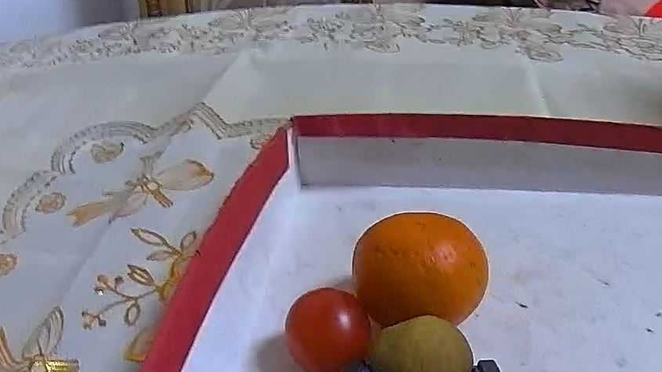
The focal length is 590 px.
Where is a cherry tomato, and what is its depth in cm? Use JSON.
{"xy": [328, 326], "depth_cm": 17.1}
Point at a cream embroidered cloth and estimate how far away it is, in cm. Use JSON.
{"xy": [2, 219], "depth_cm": 24.6}
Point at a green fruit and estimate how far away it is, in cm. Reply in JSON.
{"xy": [419, 361], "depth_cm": 14.8}
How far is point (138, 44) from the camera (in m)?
0.458
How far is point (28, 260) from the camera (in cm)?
22.3
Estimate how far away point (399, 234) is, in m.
0.181
